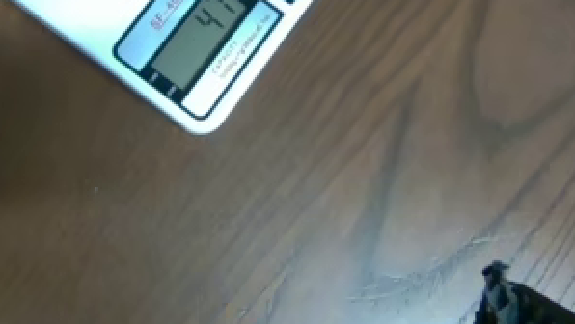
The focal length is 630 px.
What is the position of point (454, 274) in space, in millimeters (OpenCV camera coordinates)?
(77, 53, 322)

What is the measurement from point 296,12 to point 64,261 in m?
0.164

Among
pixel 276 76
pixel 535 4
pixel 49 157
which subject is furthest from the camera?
pixel 535 4

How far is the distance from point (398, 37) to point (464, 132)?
0.057m

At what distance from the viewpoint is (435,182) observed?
325 mm

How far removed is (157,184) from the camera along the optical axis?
0.991 feet

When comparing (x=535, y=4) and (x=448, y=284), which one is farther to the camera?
(x=535, y=4)

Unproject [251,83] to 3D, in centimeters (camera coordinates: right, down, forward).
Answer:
(-1.9, -3.9, 31.4)

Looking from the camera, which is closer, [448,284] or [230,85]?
[230,85]

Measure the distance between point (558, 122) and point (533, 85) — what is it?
0.071 feet

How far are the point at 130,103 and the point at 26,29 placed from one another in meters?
0.066

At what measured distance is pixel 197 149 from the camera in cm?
30.7

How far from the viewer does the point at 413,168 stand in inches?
12.75

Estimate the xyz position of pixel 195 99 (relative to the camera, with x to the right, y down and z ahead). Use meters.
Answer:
(-0.044, -0.030, 0.293)

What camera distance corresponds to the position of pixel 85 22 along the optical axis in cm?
28.1

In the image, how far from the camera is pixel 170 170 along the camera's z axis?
0.304 m

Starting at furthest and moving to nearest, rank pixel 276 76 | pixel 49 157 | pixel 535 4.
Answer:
pixel 535 4 > pixel 276 76 > pixel 49 157

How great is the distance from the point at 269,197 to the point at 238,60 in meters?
0.068

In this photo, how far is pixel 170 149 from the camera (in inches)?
12.00

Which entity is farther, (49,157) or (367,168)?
(367,168)

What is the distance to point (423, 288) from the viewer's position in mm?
319

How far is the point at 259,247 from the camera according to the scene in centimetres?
30.8

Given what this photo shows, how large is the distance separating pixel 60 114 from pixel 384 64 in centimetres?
16.5
